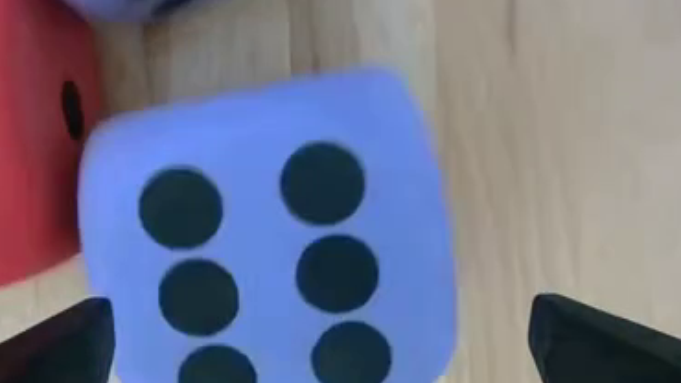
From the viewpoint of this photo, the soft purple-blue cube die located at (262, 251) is 12.2 centimetres away.
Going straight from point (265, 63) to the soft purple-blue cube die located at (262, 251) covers 9.1 centimetres.
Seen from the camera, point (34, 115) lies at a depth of 11.9 centimetres.
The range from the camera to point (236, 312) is 12.3 centimetres.
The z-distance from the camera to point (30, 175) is 11.7 centimetres.
